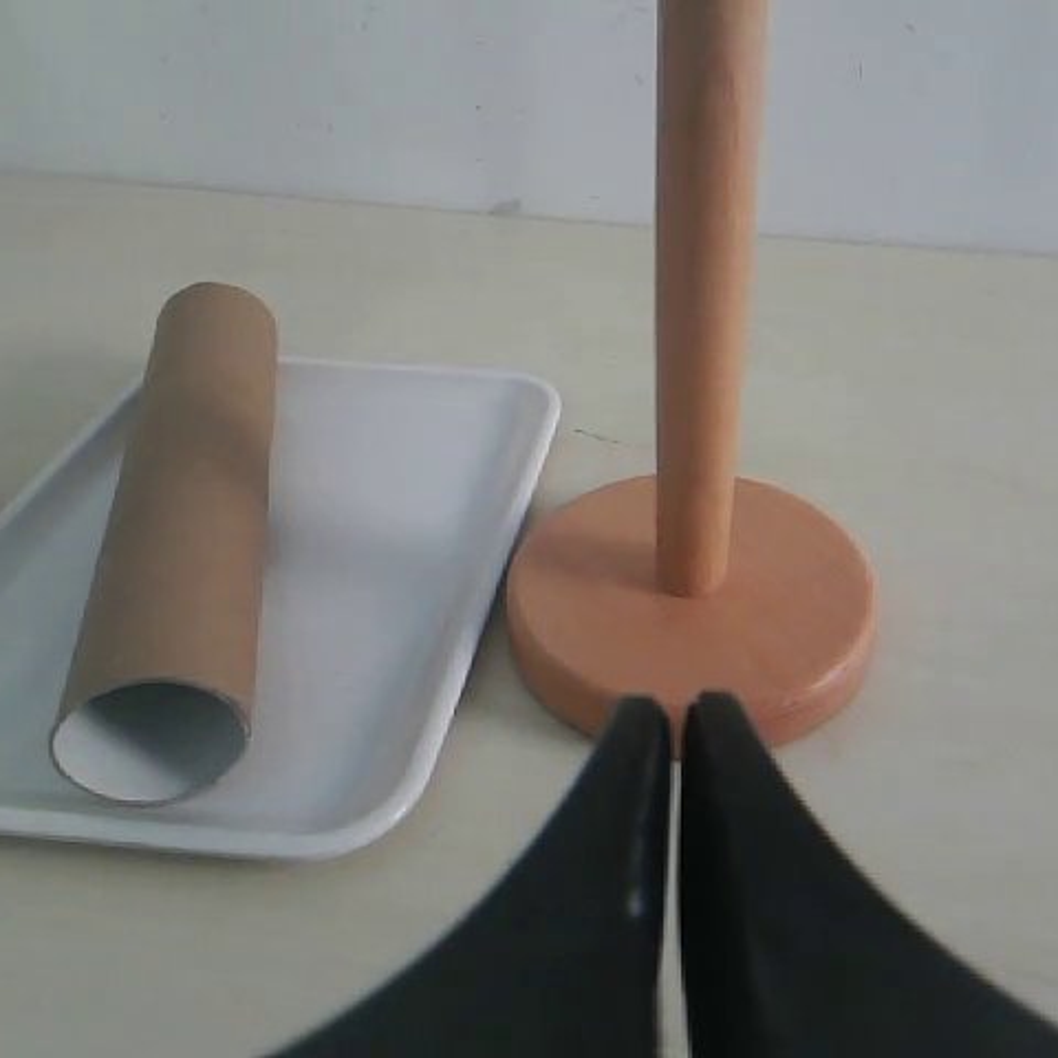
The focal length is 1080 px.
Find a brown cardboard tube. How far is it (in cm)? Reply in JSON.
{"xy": [150, 728], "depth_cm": 33.3}
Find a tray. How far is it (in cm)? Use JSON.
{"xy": [406, 468], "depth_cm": 46.6}
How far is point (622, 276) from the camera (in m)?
0.64
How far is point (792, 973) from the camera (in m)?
0.07
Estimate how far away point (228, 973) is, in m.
0.28
